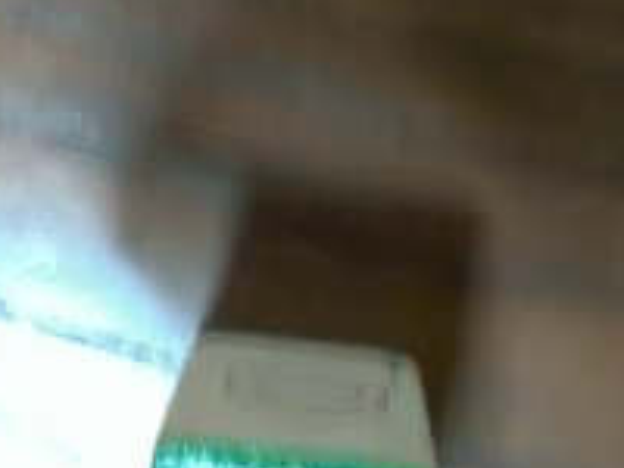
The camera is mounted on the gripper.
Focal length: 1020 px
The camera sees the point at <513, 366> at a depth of 14 cm.
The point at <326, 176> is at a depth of 13 cm.
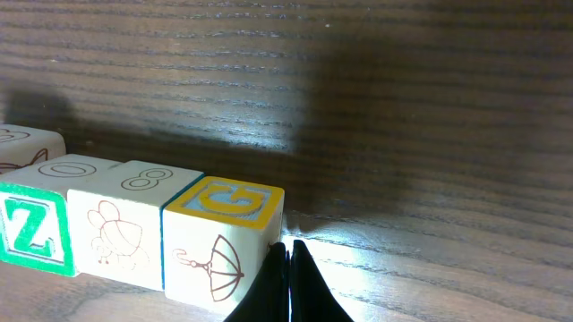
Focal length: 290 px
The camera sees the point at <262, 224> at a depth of 8 cm.
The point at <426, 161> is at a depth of 9 cm.
